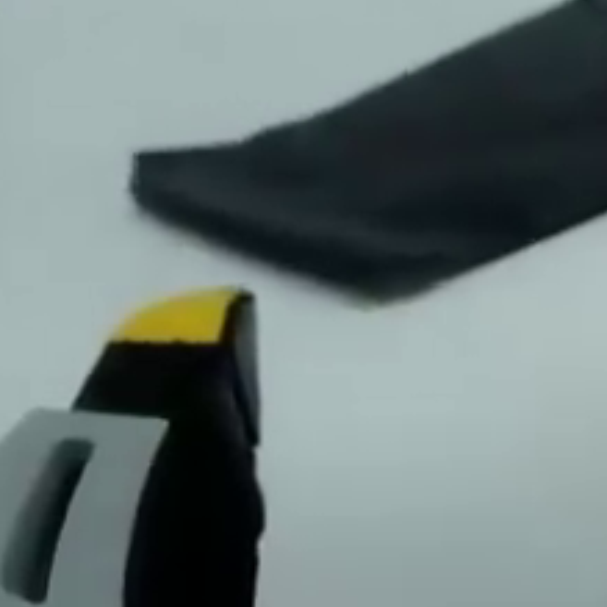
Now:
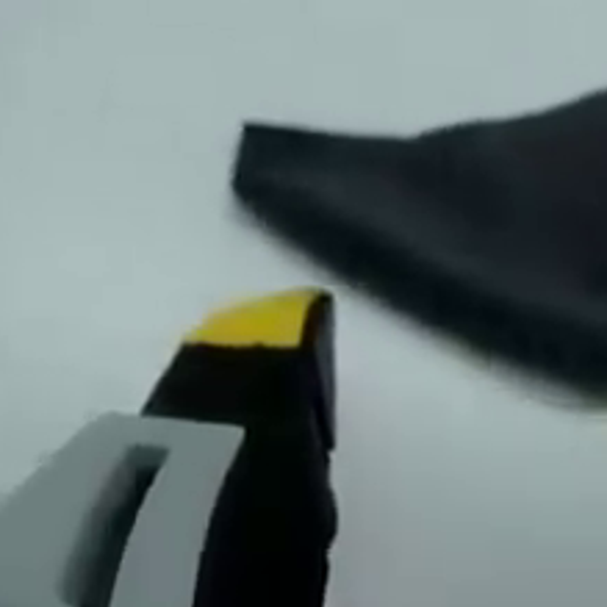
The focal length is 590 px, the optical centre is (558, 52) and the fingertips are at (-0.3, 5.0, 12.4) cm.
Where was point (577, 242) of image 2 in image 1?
[370, 196]
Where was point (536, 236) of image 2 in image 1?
[337, 193]
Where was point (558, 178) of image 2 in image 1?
[354, 151]
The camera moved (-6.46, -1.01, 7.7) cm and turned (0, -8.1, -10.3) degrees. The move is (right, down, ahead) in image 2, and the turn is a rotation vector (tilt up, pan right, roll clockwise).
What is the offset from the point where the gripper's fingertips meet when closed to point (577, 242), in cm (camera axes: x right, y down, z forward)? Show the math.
In image 1: (370, 196)
Lens distortion: too large to triangulate
Depth ~ 17.4 cm
Right of the camera ~ 0.6 cm
Down from the camera ~ 5.8 cm
Offset = (right, down, depth) - fingertips = (0.6, 5.8, 17.4) - (-0.3, 5.0, 12.4) = (0.9, 0.8, 5.0) cm
Would the fingertips close on that exact spot? no
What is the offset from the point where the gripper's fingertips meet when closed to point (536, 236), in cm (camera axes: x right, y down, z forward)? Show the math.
In image 1: (337, 193)
Lens distortion: too large to triangulate
Depth ~ 17.2 cm
Right of the camera ~ -0.7 cm
Down from the camera ~ 5.6 cm
Offset = (right, down, depth) - fingertips = (-0.7, 5.6, 17.2) - (-0.3, 5.0, 12.4) = (-0.4, 0.6, 4.8) cm
Would the fingertips close on that exact spot? no
